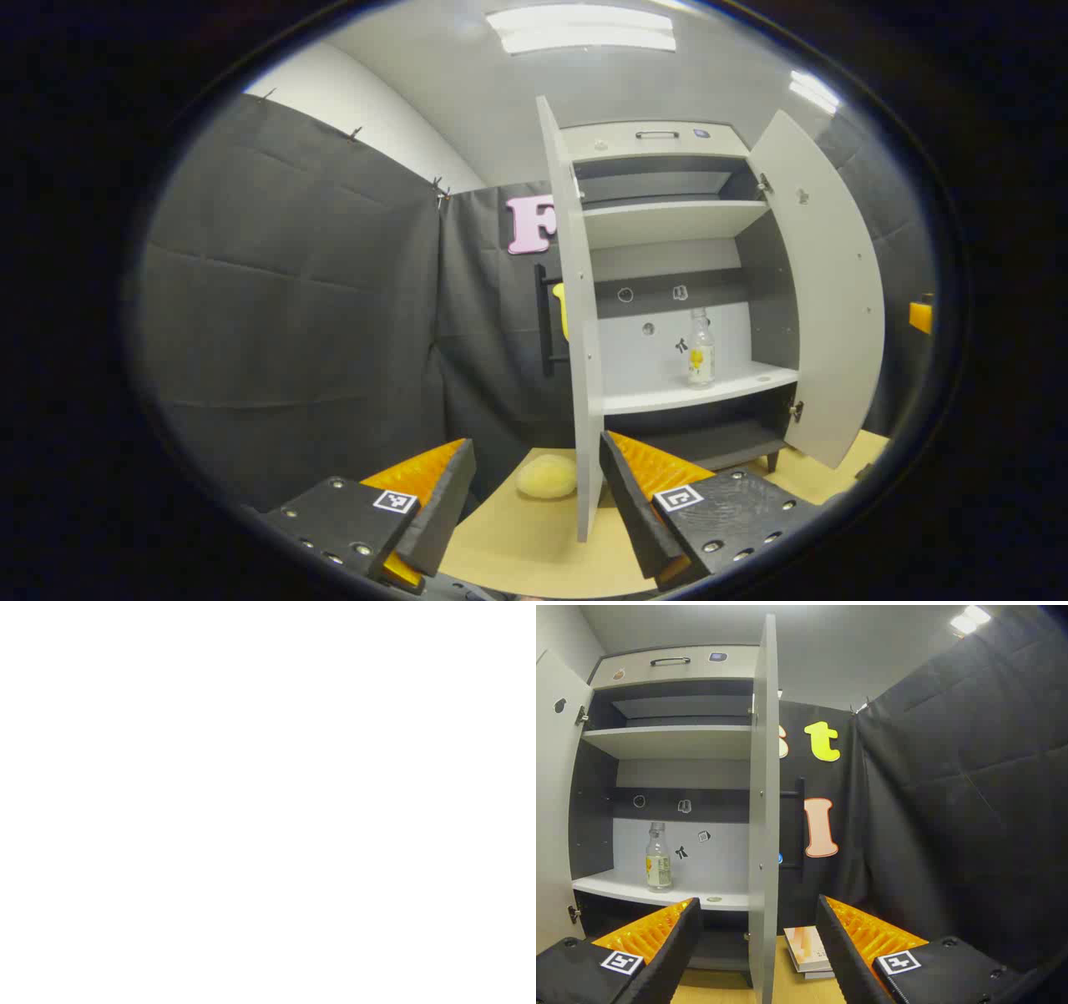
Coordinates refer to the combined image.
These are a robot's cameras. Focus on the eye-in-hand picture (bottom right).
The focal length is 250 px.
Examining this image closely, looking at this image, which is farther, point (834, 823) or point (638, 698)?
point (834, 823)

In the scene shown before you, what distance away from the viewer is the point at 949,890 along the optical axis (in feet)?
2.410

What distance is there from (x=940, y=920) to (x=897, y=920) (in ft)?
0.733

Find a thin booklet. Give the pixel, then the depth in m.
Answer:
[808, 952], 0.598 m

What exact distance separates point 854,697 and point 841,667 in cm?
32.0

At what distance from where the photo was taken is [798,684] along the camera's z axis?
143.4 cm

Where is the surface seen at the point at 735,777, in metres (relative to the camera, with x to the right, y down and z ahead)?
(-0.224, -0.102, 0.787)

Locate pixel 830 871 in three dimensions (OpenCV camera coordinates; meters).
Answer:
(0.148, 0.364, 1.124)

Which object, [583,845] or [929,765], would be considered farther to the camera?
[929,765]

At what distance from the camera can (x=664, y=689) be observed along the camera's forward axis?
20.59 inches

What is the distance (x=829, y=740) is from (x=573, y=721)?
1.199 m

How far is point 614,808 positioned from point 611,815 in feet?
0.096

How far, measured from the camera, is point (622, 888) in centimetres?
42.9

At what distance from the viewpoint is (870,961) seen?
3.09 inches

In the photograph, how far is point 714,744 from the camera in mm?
617

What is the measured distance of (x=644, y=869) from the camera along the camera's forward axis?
66.4 cm

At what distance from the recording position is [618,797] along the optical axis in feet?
2.142

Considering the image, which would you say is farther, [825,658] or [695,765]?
[825,658]
